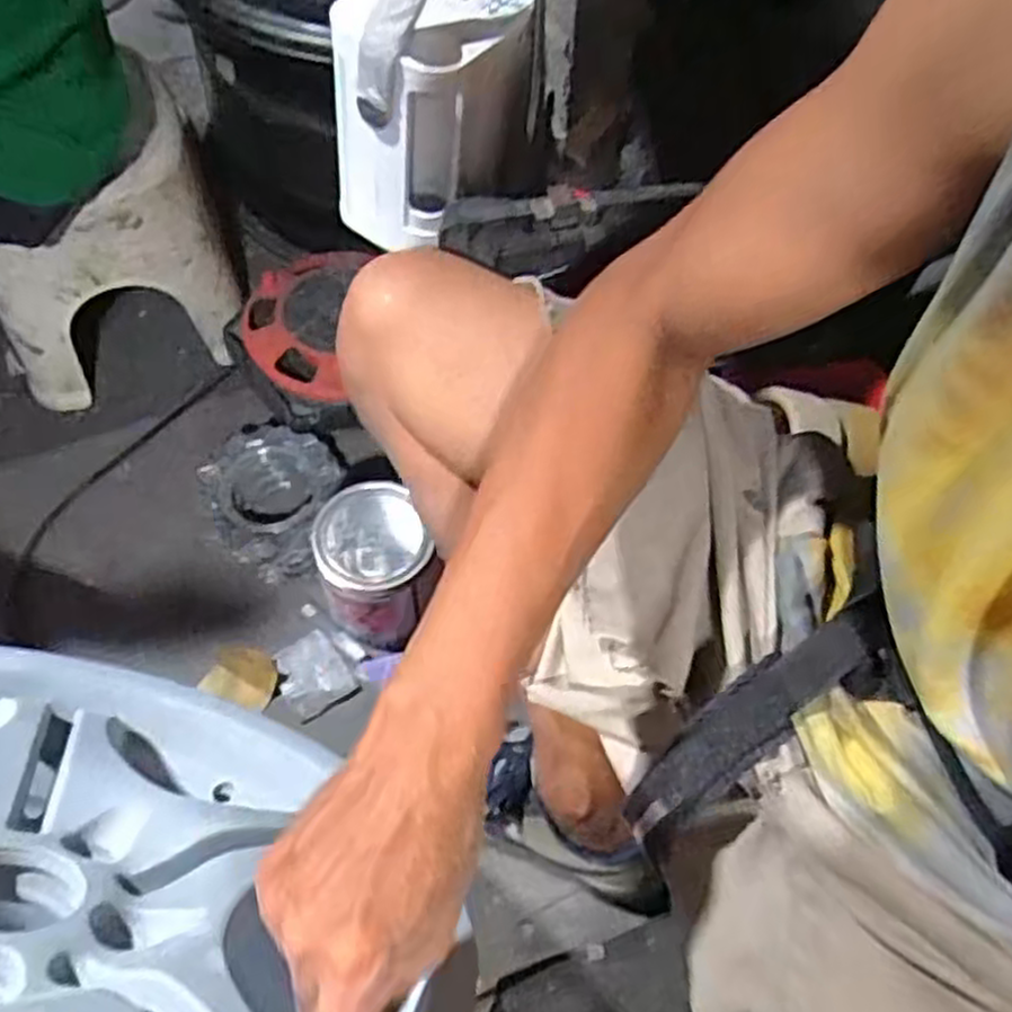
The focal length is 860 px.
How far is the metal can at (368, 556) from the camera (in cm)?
74.8
